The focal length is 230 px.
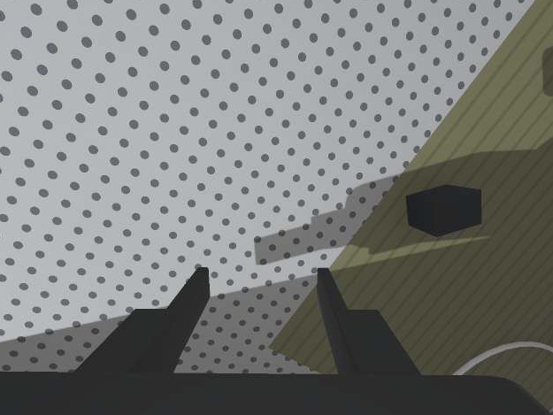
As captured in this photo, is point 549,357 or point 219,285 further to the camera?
point 549,357

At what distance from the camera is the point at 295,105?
161 millimetres

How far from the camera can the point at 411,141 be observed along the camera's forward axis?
0.179 metres

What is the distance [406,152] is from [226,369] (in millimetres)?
230

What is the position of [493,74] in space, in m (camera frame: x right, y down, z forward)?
(0.161, -0.099, 0.176)

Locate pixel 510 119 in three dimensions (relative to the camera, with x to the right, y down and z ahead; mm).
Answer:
(184, -69, 187)

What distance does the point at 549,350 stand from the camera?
254mm

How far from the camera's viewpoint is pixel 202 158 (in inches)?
6.27

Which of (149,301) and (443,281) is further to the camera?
(443,281)

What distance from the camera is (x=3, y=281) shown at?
0.158 metres

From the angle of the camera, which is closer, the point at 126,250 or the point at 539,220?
the point at 126,250

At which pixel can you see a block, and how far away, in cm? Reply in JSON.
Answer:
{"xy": [444, 209], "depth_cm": 16.2}

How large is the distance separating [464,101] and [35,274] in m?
0.331

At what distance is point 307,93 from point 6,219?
21.3cm

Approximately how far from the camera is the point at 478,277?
8.55 inches

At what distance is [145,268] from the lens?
0.170 meters

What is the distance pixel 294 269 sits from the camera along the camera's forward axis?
188 mm

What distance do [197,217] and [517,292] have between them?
0.305 meters
